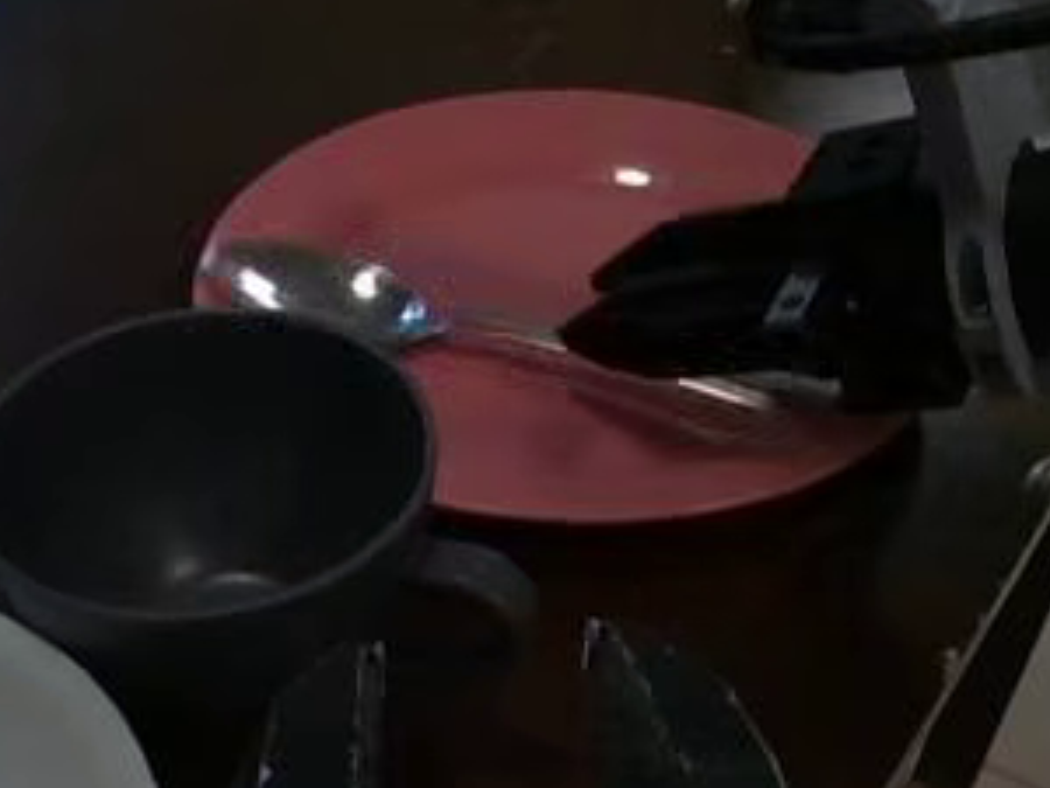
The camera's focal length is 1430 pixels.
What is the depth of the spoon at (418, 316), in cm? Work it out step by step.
True size ~ 16.6 cm
Opposite edges: (210, 256), (762, 416)
Apparent size = sqrt((762 - 210)**2 + (416 - 256)**2) = 575 px
Depth = focal length * true size / apparent size = 1430 * 16.6 / 575 = 41.3 cm
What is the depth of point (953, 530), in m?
0.338
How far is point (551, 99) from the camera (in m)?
0.497
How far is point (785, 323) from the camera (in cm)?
34.1
